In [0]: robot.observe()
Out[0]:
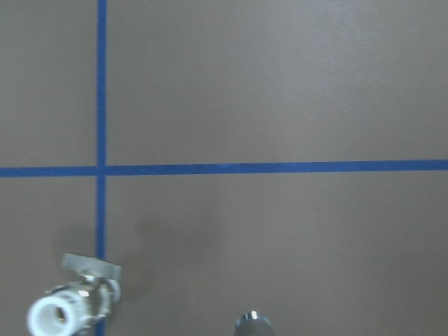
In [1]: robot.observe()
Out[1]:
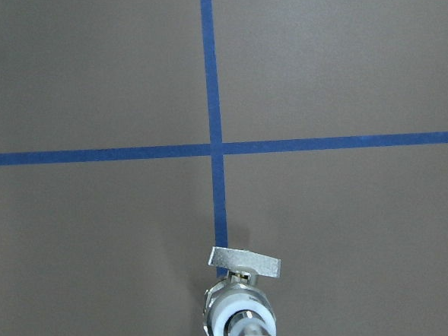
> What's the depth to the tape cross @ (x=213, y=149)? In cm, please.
Around 29.3 cm
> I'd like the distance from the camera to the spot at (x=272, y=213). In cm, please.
Around 28.7 cm
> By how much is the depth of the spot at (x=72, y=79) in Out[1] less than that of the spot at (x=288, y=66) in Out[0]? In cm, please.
5.5 cm
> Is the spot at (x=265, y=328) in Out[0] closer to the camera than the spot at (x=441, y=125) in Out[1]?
Yes
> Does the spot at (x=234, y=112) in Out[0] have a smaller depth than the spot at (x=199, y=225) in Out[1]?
No
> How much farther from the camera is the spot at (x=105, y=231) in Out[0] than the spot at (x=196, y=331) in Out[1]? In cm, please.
7.6 cm
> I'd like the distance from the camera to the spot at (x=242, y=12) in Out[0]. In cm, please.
Around 36.3 cm
